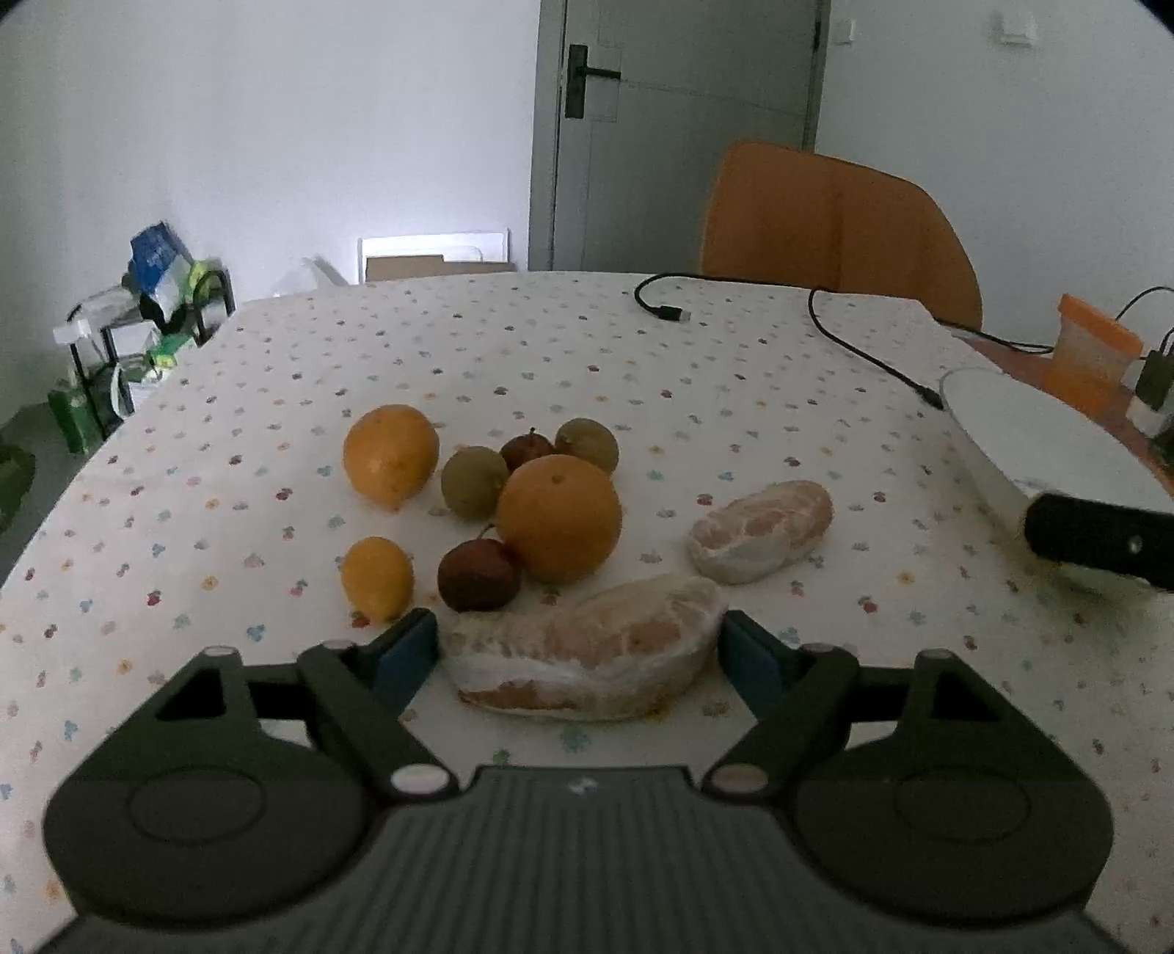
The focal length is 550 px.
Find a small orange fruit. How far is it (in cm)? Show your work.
Pixel: (560, 514)
Edge pixels: (520, 467), (602, 563)
Size in pixels = √((602 - 520)² + (563 - 467)²) = 126 px
Real size ≈ 4.0 cm
Distance from the camera = focal length × real size / size in pixels = 550 × 4.0 / 126 = 17.5 cm
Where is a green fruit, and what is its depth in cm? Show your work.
Pixel: (475, 475)
Edge pixels: (458, 515), (486, 448)
Size in pixels = √((486 - 458)² + (515 - 448)²) = 73 px
Real size ≈ 2.7 cm
Distance from the camera = focal length × real size / size in pixels = 550 × 2.7 / 73 = 20.3 cm
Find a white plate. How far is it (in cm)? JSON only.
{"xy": [1025, 445], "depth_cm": 26.9}
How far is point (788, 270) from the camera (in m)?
0.64
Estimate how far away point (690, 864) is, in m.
0.04
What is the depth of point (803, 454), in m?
0.25
